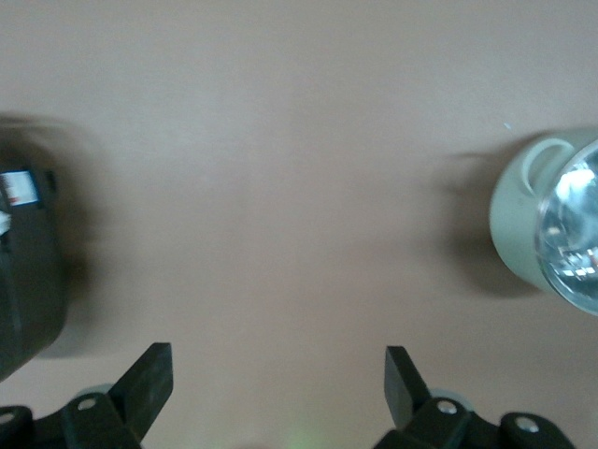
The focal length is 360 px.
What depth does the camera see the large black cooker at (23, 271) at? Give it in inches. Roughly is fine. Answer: 19 inches
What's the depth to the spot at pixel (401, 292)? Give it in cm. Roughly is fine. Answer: 61 centimetres
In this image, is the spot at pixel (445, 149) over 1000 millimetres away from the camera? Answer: no
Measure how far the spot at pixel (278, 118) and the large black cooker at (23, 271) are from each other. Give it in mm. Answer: 417 millimetres
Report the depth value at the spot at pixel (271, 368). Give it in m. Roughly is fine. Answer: 0.64 metres
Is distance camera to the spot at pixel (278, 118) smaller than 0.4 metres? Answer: no
